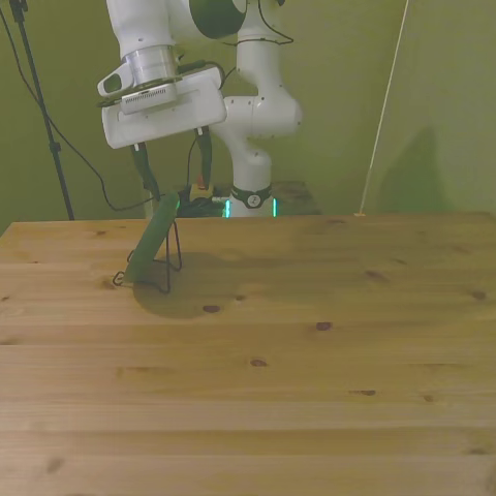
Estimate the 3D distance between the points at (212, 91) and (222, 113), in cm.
3.5
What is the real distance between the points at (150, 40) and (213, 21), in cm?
9.9
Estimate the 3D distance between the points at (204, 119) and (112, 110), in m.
0.150
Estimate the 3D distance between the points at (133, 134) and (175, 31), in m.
0.173
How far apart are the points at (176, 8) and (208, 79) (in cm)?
12.3
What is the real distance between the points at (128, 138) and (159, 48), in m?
0.143
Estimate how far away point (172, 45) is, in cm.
60.2
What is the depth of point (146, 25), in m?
0.576
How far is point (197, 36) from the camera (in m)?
0.631
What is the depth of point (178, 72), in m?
0.612
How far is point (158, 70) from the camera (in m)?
0.590
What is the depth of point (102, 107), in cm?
63.7
